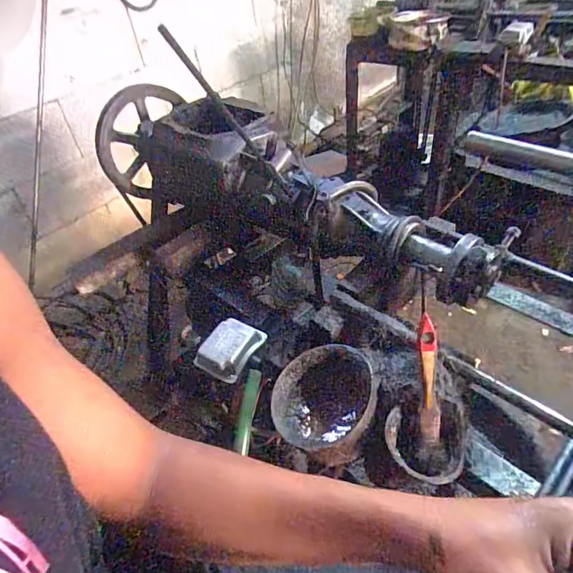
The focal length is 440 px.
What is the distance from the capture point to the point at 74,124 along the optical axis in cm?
158.2

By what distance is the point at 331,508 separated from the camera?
295 mm

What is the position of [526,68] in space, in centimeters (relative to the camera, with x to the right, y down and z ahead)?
(74.5, -67.6, 135.7)

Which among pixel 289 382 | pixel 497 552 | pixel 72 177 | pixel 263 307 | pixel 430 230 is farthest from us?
pixel 72 177

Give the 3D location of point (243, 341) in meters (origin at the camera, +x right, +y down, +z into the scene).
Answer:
(-0.060, 0.076, 0.600)

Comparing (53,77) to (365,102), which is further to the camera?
(365,102)

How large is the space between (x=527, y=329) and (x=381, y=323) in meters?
1.098

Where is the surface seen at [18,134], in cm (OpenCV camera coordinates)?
(-91.0, -51.5, 148.2)

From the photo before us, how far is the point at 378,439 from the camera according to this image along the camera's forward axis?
48.8cm

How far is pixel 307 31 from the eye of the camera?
2.331 m

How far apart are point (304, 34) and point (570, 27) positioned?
4.541 ft

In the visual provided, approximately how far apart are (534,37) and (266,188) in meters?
0.951

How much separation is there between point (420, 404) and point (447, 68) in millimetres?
1396

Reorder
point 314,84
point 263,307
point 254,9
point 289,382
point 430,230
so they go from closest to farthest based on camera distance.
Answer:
point 289,382, point 430,230, point 263,307, point 254,9, point 314,84

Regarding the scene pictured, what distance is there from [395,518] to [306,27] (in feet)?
8.265

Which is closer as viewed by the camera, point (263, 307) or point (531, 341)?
point (263, 307)

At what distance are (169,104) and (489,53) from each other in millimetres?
983

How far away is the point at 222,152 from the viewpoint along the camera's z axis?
0.705 metres

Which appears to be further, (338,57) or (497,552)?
(338,57)

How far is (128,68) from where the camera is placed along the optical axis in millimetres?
1603

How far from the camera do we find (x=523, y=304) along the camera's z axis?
667 mm

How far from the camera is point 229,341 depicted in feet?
1.973

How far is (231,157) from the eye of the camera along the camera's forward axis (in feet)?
2.355
